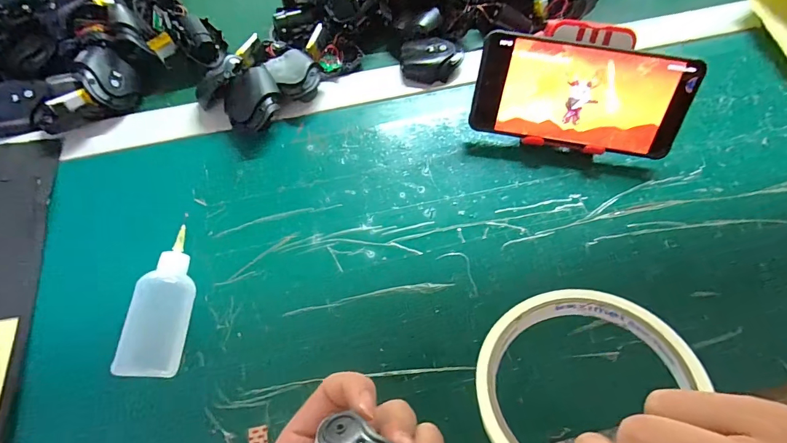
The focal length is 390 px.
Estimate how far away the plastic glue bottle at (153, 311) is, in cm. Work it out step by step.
Opposite edges: (185, 224), (139, 377)
True size parallel to the image plane ≈ 11.4 cm
Apparent size = √((185 - 139)² + (377 - 224)²) = 160 px
Distance from the camera = focal length · true size / apparent size = 390 · 11.4 / 160 = 27.8 cm
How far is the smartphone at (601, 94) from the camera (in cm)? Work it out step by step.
Opposite edges: (475, 82), (687, 112)
True size parallel to the image plane ≈ 17.0 cm
Apparent size = √((687 - 475)² + (112 - 82)²) = 214 px
Distance from the camera = focal length · true size / apparent size = 390 · 17.0 / 214 = 31.0 cm
